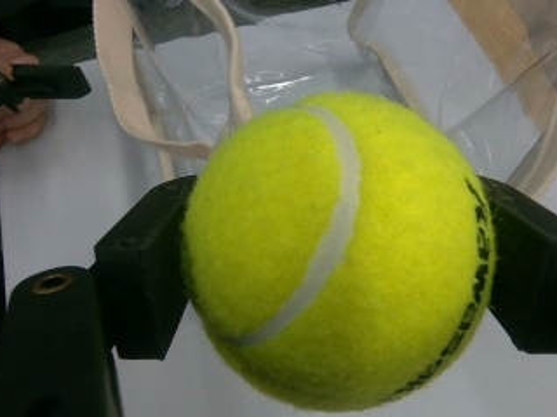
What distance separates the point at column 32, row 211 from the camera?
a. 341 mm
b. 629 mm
a
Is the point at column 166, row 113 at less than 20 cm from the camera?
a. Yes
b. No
b
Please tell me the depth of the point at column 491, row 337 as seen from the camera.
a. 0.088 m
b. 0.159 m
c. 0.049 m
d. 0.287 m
d
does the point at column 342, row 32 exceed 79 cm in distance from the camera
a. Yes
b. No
b
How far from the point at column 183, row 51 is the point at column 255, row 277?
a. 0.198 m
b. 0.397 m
b
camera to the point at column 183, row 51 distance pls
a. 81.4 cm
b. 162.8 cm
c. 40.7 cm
c
